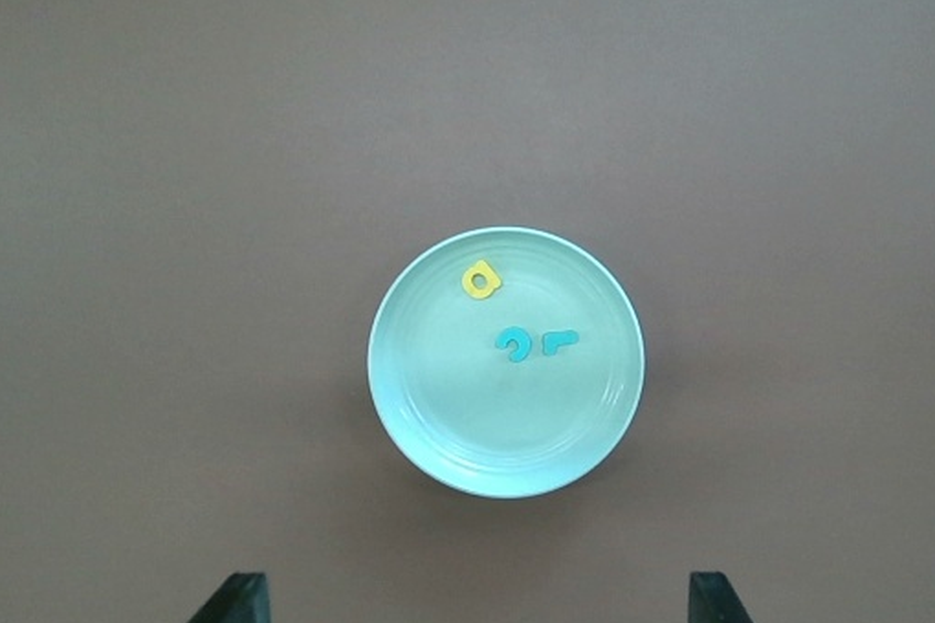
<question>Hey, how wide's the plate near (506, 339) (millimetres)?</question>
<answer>Probably around 196 mm.</answer>
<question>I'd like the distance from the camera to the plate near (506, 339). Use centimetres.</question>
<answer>Its depth is about 52.4 cm.</answer>
